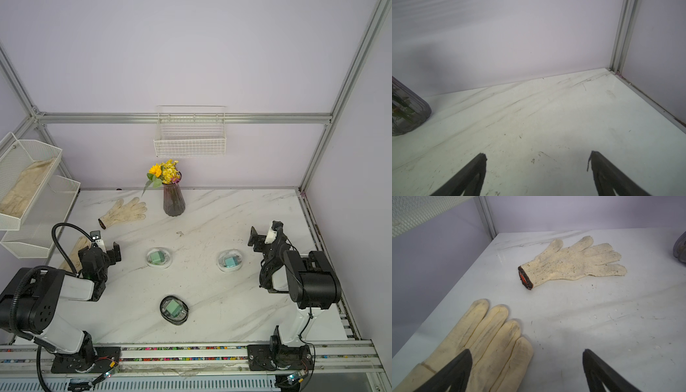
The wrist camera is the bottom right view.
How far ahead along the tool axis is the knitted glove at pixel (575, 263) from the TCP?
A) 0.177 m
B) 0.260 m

A

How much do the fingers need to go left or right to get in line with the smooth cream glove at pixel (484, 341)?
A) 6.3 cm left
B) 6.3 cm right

A

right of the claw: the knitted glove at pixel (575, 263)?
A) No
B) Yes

B

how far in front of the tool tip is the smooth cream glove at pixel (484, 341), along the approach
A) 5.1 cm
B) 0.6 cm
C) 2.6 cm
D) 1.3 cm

A

